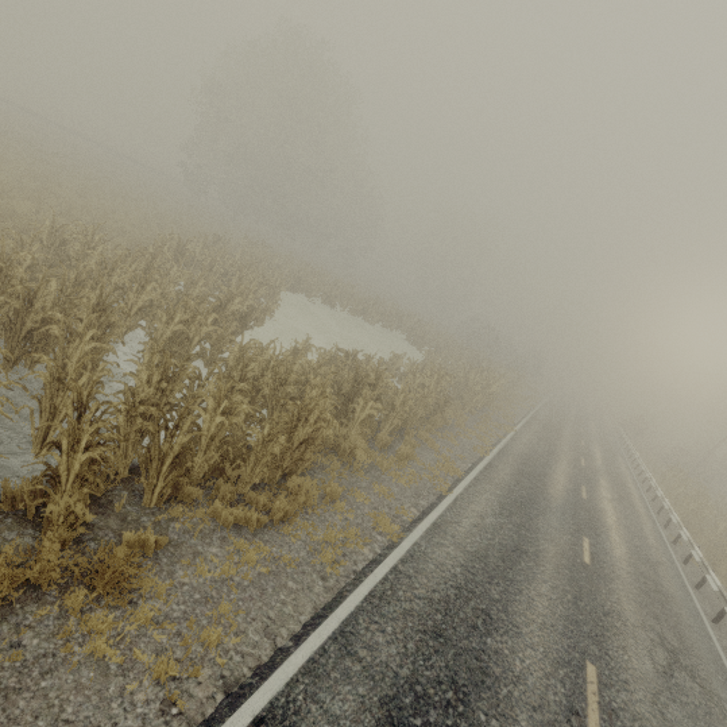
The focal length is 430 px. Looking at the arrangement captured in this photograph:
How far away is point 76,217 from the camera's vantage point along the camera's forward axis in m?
18.1

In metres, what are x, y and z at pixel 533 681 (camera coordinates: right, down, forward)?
(2.52, 4.70, 6.12)

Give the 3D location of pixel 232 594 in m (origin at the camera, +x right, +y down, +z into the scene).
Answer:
(-1.65, 2.96, 5.57)

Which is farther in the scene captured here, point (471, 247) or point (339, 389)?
point (471, 247)

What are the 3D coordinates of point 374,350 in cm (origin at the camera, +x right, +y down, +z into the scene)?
(78, -82, 2742)

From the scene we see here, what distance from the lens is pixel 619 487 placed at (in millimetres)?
20732

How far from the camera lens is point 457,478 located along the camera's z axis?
12.5 meters

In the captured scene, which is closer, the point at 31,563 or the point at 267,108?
the point at 31,563

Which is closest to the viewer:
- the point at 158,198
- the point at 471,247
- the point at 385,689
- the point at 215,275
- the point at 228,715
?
the point at 228,715

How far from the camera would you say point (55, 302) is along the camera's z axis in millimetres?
8318

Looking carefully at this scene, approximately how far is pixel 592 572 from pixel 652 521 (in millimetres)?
10560

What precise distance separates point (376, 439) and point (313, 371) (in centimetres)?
264

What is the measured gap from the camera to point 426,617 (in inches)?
253

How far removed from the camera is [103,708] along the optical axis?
3913mm

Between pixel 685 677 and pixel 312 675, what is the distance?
323 inches

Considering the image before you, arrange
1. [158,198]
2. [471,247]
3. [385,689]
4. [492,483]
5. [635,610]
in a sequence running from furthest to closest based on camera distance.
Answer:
[471,247] → [158,198] → [492,483] → [635,610] → [385,689]

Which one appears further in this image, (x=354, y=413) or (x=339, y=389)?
(x=339, y=389)

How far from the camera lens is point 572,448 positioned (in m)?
23.8

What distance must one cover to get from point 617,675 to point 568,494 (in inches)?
350

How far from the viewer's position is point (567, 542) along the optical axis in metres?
11.3

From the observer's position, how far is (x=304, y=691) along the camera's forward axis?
4.64 meters
